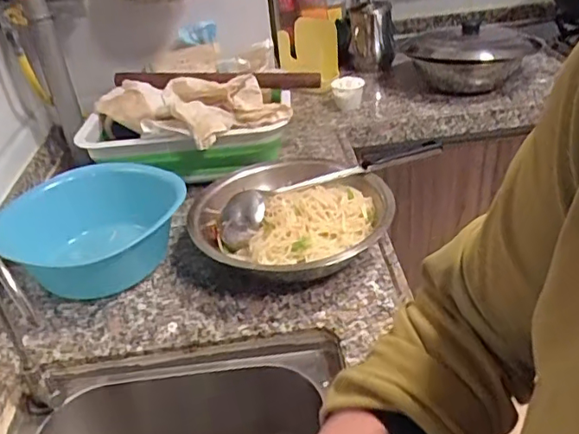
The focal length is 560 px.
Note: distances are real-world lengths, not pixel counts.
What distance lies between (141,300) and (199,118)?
31.5cm

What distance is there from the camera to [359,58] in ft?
4.794

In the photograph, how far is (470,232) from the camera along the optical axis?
0.378 m

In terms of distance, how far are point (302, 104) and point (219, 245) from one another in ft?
1.946

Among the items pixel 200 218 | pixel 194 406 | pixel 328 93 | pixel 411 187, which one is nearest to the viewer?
pixel 194 406

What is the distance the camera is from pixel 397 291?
0.710 m

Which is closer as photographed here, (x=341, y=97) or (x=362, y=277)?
(x=362, y=277)

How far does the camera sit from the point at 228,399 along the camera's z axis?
0.703m

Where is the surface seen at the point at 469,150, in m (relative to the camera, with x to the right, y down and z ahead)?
(0.405, -0.148, 1.256)

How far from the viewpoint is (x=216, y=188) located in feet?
2.821

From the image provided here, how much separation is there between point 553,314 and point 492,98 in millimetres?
1070

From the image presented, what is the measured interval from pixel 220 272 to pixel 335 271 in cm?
16.8

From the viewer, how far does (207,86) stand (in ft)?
3.209

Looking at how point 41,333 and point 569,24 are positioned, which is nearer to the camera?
point 41,333

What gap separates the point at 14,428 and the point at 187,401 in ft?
0.647

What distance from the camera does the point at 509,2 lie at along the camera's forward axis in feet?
5.746

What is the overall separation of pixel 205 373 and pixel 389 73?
1070mm

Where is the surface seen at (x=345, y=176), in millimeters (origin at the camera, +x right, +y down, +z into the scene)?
(84, -60, 839)

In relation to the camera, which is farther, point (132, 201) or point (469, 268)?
point (132, 201)

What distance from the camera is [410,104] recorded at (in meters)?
1.253

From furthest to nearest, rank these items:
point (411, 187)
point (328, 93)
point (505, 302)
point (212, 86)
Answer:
1. point (328, 93)
2. point (411, 187)
3. point (212, 86)
4. point (505, 302)

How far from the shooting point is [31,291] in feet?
2.630

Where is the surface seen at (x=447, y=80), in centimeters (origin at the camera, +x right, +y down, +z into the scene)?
(35.8, -30.9, 127.1)
